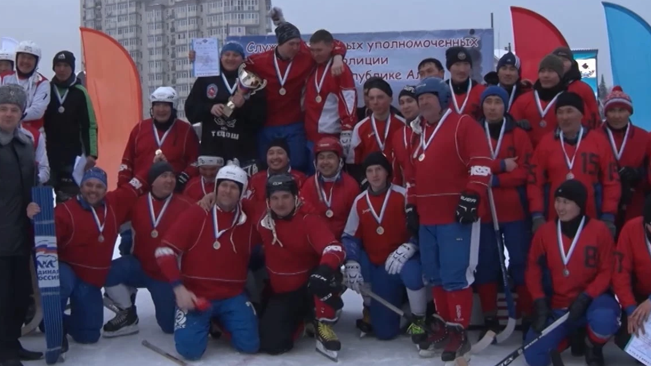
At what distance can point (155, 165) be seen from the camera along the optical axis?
6.18 meters

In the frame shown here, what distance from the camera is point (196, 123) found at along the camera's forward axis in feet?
23.0

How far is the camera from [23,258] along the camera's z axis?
5.38 metres

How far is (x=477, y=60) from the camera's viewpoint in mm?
7874

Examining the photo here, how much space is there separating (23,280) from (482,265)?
10.7 ft

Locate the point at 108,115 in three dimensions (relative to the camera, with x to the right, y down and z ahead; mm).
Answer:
(-3064, -955, 10993)

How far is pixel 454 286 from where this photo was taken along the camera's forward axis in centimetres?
535

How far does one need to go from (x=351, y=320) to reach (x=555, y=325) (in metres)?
2.07

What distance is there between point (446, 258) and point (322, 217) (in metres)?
1.17

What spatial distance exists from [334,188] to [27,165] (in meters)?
2.25

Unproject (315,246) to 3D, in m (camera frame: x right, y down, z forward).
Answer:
(-0.07, 0.45, 5.52)

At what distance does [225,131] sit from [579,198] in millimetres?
3045

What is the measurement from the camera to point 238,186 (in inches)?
219

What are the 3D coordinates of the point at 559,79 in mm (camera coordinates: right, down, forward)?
(1809, -799, 5960)

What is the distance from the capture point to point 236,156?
679 cm

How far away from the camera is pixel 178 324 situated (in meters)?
5.47

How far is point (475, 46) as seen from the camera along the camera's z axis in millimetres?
7878

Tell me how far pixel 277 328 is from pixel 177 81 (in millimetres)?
52838
